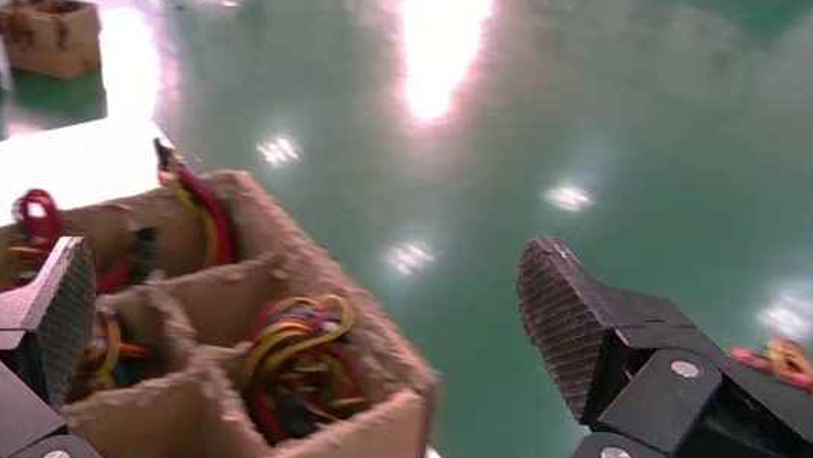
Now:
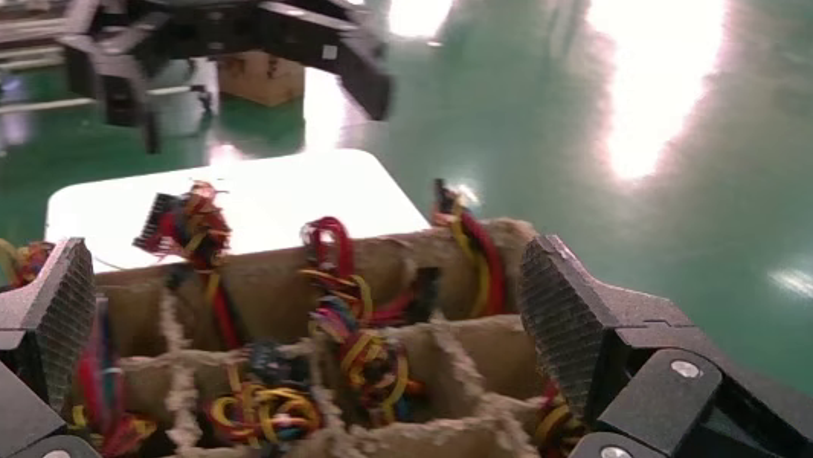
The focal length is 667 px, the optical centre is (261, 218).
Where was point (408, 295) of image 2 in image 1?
[127, 259]
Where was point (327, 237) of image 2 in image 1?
[37, 211]
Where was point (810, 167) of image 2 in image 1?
[558, 97]
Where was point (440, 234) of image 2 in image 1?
[161, 193]
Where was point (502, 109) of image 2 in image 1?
[299, 64]
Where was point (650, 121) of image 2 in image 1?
[429, 66]
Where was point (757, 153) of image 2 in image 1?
[517, 88]
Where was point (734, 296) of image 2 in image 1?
[504, 217]
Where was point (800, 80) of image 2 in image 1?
[546, 21]
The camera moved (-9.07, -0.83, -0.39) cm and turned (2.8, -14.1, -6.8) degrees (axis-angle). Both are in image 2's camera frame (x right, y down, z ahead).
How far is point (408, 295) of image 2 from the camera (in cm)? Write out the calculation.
In image 1: (127, 259)
Lens distortion: small
Without the rotation = (127, 259) rotated by (-2.8, 14.1, 6.8) degrees = (287, 285)
Parallax in x = 287 - 408 = -121 px
Pixels from centre = 287 - 261 = 26 px
Depth = (focal length * move right - pixels from centre * move ahead) / parallax = (667 * (-9.07) - 26 * (-0.39)) / (-121) = (-6049.69 - (-10.14)) / (-121) = -6039.55 / (-121) = 49.9 cm
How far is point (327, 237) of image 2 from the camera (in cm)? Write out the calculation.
In image 1: (37, 211)
Lens distortion: small
Without the rotation = (37, 211) rotated by (-2.8, 14.1, 6.8) degrees = (209, 228)
Parallax in x = 209 - 327 = -118 px
Pixels from centre = 209 - 261 = -52 px
Depth = (focal length * move right - pixels from centre * move ahead) / parallax = (667 * (-9.07) - (-52) * (-0.39)) / (-118) = (-6049.69 - 20.28) / (-118) = -6069.97 / (-118) = 51.4 cm
